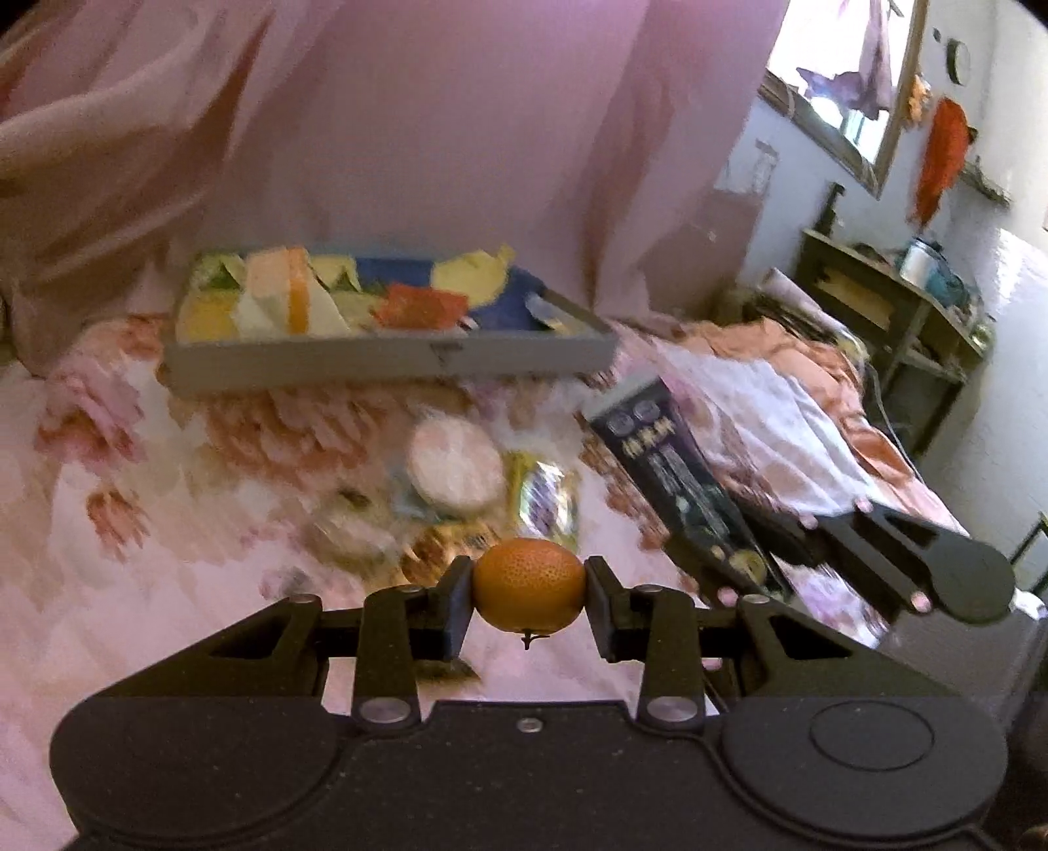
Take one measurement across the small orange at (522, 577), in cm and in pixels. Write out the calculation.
Actual span: about 2.9 cm
Opposite edges: (503, 541), (552, 634)
Span in the image = sqrt((552 - 503)^2 + (634 - 541)^2) = 105 px
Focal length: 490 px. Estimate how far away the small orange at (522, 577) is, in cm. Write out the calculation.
Depth = focal length * actual span / span in the image = 490 * 2.9 / 105 = 13.5 cm
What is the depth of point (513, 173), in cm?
56.2
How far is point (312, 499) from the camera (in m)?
0.306
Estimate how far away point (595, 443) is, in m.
0.450
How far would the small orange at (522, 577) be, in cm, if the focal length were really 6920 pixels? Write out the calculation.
Depth = focal length * actual span / span in the image = 6920 * 2.9 / 105 = 191.1 cm
